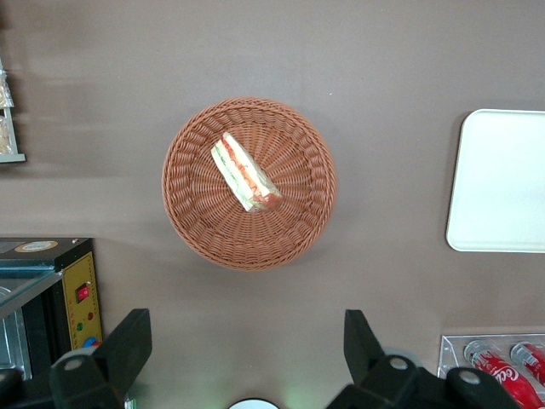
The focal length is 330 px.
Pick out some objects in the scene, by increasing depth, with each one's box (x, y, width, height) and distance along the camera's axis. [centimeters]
wrapped sandwich: [211, 132, 72, 80], 49.4 cm
white rack: [0, 59, 26, 104], 55.9 cm
brown wicker basket: [162, 97, 174, 174], 60.0 cm
white tray: [446, 109, 99, 143], 62.2 cm
red coca-cola bottle: [464, 340, 81, 69], 66.1 cm

